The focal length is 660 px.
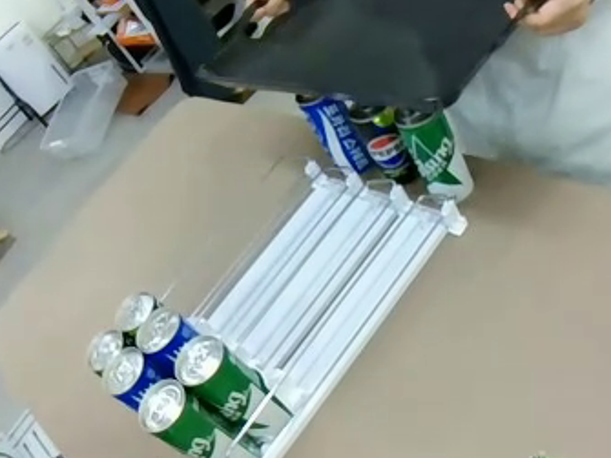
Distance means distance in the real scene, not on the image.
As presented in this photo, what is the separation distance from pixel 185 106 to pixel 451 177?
2.176 feet

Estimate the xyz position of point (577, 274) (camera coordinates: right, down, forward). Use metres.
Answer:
(0.265, 0.043, 0.611)

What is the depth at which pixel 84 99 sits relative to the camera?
351.3 centimetres

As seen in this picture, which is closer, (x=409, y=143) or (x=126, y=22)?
(x=409, y=143)

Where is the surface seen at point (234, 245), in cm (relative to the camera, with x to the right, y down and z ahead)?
(-9.6, 2.2, 89.3)

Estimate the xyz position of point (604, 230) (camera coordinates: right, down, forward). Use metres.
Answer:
(0.303, -0.001, 0.628)

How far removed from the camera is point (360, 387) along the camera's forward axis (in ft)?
2.140

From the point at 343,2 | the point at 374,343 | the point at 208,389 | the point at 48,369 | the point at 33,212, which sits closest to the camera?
the point at 208,389

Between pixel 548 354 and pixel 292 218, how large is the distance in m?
0.400

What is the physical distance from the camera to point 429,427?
588 mm

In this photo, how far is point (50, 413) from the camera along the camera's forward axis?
0.860 meters

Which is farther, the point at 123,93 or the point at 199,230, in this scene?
the point at 123,93

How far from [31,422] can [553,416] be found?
3.027ft

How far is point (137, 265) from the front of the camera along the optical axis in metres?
0.973

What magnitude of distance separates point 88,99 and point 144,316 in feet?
10.100

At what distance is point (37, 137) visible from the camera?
13.278ft

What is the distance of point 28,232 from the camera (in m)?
3.280

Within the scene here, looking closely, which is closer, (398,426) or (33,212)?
(398,426)

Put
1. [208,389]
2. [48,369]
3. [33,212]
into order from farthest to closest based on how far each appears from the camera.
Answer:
[33,212] > [48,369] > [208,389]

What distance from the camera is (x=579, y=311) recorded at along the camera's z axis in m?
0.587

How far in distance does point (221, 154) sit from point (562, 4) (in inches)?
25.18

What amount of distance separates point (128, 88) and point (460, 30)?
3318 millimetres

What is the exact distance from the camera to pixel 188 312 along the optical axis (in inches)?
33.57
